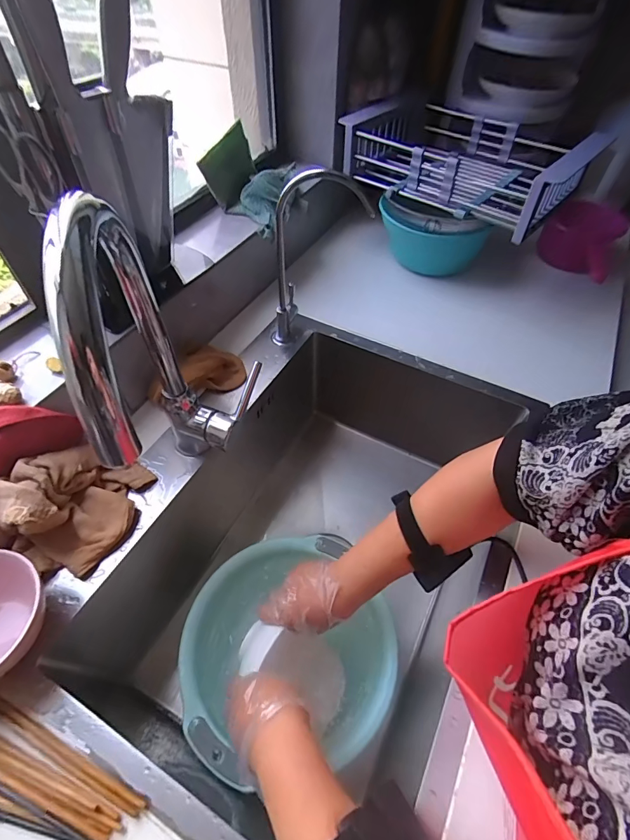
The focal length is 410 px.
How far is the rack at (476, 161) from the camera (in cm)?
68.6
